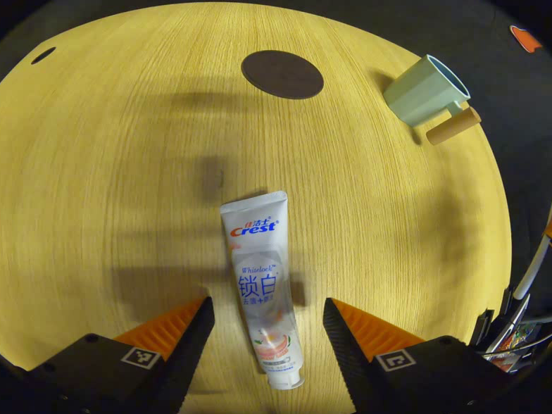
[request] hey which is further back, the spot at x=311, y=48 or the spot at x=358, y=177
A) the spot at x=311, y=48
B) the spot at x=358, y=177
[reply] A
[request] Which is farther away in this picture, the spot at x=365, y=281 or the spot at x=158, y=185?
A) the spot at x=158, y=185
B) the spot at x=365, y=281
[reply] B
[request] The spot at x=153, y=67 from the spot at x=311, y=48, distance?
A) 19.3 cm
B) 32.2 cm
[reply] A
